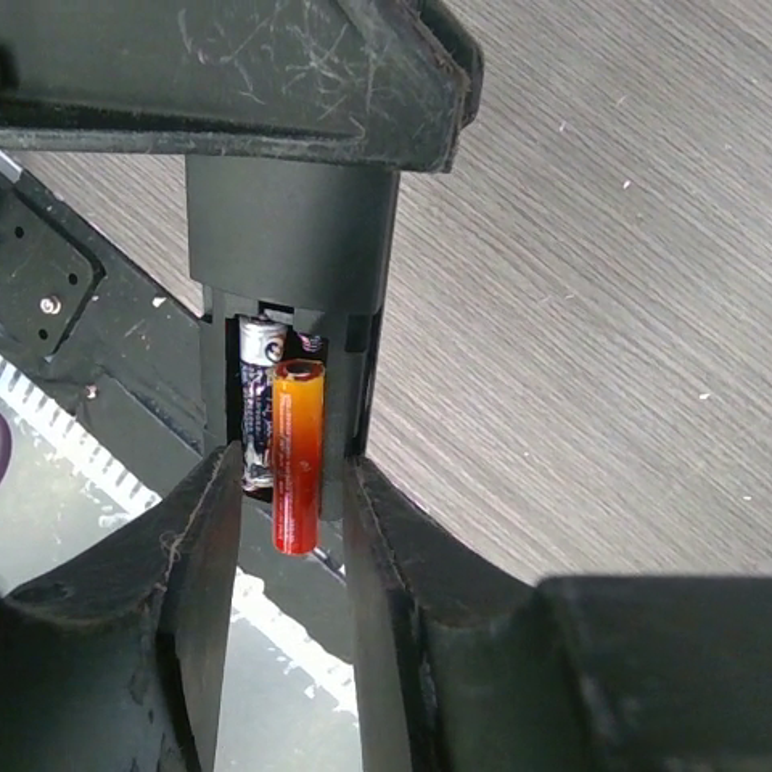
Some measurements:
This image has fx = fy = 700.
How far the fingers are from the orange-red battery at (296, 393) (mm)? ~20 mm
